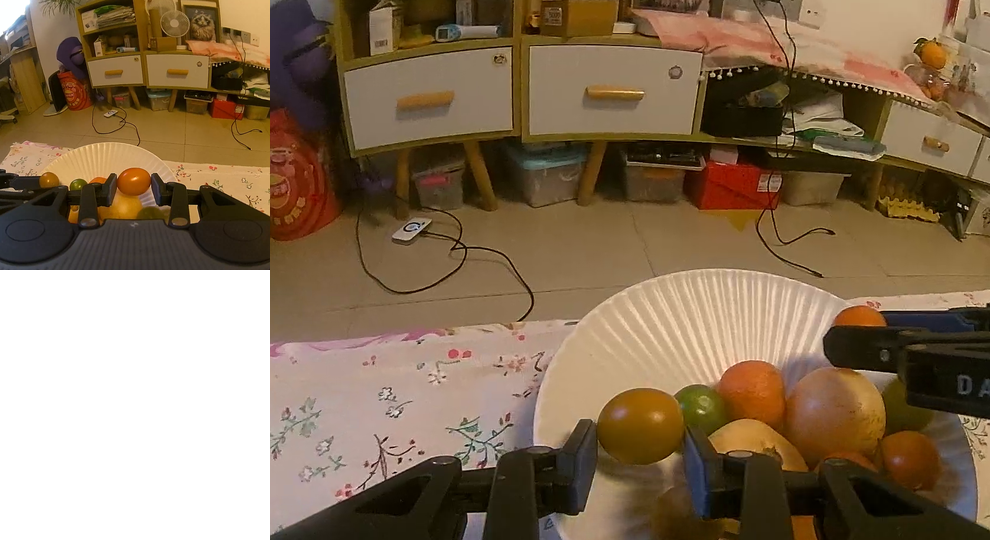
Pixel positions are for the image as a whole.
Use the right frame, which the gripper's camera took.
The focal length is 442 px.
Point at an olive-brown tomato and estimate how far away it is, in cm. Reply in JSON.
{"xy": [641, 425], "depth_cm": 14.5}
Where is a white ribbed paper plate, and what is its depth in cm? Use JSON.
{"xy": [700, 318], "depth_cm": 23.7}
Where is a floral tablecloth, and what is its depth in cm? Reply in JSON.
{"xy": [357, 401], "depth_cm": 20.3}
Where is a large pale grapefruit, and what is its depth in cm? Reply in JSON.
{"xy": [836, 418], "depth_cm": 17.9}
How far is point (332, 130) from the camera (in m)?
0.810
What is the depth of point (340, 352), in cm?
22.5
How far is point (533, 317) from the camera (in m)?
0.733
